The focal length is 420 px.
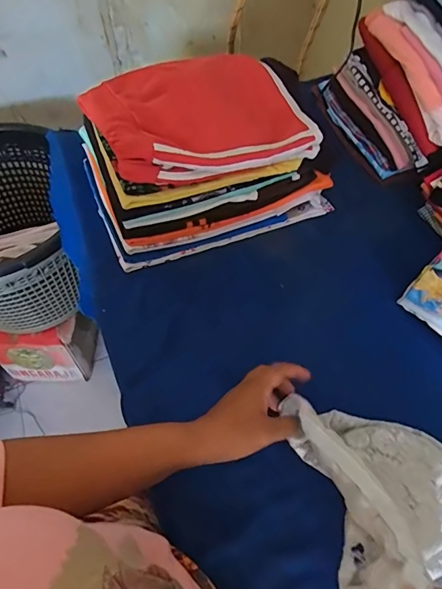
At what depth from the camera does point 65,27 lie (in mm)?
1128

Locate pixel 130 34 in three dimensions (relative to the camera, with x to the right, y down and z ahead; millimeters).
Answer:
(-254, -734, 1189)

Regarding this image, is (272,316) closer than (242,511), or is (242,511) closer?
(242,511)

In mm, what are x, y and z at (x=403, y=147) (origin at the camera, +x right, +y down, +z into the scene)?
(295, -237, 682)

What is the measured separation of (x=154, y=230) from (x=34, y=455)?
0.317 metres

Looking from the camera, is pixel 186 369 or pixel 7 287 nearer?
pixel 186 369

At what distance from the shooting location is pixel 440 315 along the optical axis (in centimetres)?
52.5

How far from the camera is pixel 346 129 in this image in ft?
2.530

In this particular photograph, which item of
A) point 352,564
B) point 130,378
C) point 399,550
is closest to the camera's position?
point 399,550

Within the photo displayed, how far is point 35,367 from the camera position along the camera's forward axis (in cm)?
126.4

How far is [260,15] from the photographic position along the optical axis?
1.179m

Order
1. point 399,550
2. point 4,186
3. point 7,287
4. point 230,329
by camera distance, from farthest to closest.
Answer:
point 4,186 → point 7,287 → point 230,329 → point 399,550

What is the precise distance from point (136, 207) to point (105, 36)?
89.0 centimetres

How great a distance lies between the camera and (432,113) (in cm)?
60.8

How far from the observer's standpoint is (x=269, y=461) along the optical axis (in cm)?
46.3

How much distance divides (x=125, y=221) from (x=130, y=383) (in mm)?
201

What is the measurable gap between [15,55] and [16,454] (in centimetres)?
120.2

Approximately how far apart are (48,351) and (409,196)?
38.72 inches

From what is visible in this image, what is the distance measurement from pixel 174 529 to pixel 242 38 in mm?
1185

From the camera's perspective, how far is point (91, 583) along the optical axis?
0.207 metres

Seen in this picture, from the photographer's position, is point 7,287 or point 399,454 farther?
point 7,287

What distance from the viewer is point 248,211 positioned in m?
0.611

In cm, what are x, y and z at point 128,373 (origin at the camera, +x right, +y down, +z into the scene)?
(-11.0, 9.5, 50.4)
